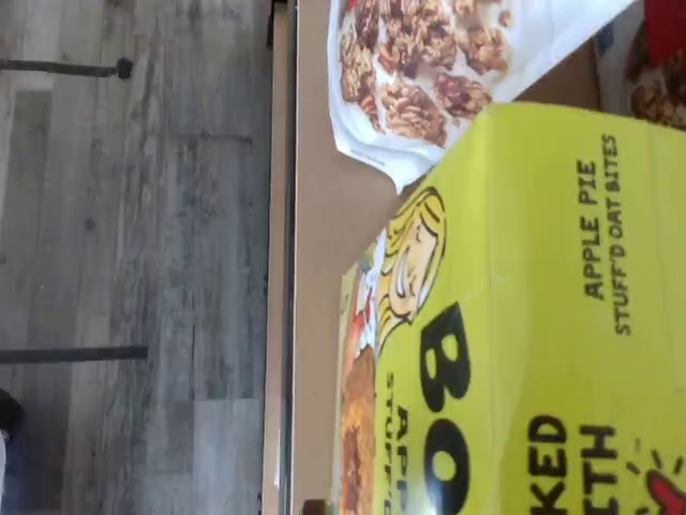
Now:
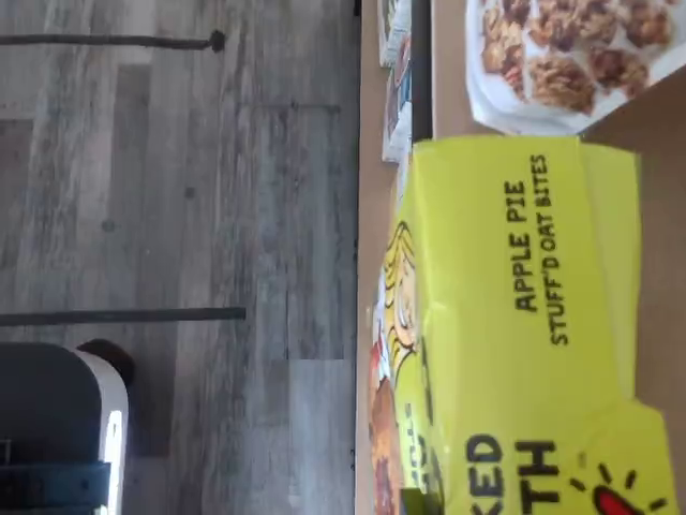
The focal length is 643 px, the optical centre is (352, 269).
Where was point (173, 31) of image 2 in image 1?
[77, 57]
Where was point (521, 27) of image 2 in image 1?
[371, 52]
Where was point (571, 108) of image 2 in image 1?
[426, 140]
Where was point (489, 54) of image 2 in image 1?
[345, 81]
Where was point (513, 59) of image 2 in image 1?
[366, 87]
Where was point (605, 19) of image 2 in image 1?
[444, 43]
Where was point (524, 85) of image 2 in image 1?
[378, 114]
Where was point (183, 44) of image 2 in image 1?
[87, 70]
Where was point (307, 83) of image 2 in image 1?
[218, 113]
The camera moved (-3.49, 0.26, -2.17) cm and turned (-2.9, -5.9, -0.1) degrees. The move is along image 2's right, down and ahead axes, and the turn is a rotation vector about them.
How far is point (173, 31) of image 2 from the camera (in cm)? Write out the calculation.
Match in image 1: (77, 57)
Lens distortion: small
Without the rotation = (77, 57) rotated by (2.9, 5.9, 0.1) degrees = (149, 29)
Shift in x = 149 − 173 = -24 px
Pixels from centre = 149 − 352 = -203 px
Depth = (focal length × move right − pixels from centre × move ahead) ÷ shift = (643 × (-3.49) − (-203) × (-2.17)) ÷ (-24) = (-2244.07 − 440.51) ÷ (-24) = -2684.58 ÷ (-24) = 111.9 cm
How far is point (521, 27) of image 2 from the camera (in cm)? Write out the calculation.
Match in image 1: (371, 52)
Lens distortion: small
Without the rotation = (371, 52) rotated by (2.9, 5.9, 0.1) degrees = (439, 13)
Shift in x = 439 − 521 = -82 px
Pixels from centre = 439 − 352 = 87 px
Depth = (focal length × move right − pixels from centre × move ahead) ÷ shift = (643 × (-3.49) − 87 × (-2.17)) ÷ (-82) = (-2244.07 − (-188.79)) ÷ (-82) = -2055.28 ÷ (-82) = 25.1 cm
